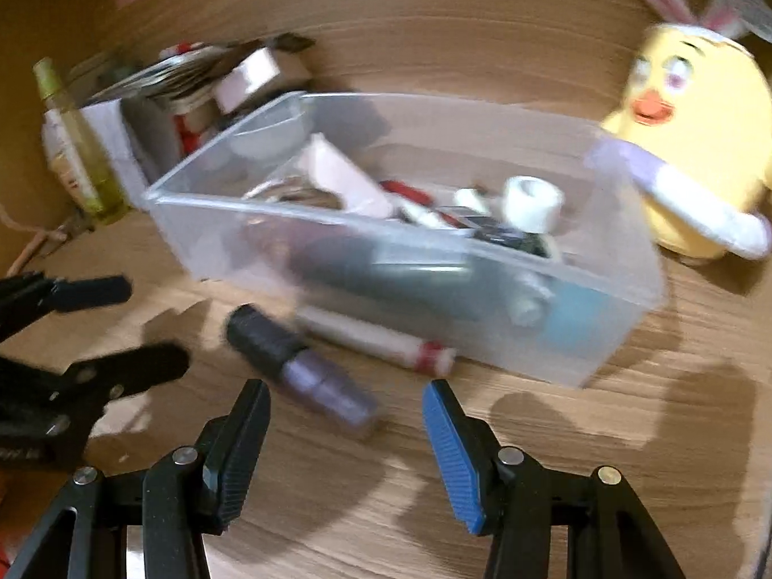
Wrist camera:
If you ran a tape measure from the lens to each object, which of the black cap at (264, 338) or the yellow-green bottle at (71, 152) would give the larger reading?
the yellow-green bottle
To help someone find the black cap at (264, 338), should I tell them to look left of the yellow-green bottle at (71, 152) in the image?
no
In a Cartesian frame with y pointing up over the image, would subtracting the y of the black cap at (264, 338) from the y of the yellow-green bottle at (71, 152) give a positive or negative number?
positive
With the gripper at the image centre, which of its sides is less likely to bump the black cap at (264, 338), right or left?
right
Gust hitting the yellow-green bottle at (71, 152) on its centre-facing side: would it move left or right in the photo?
left
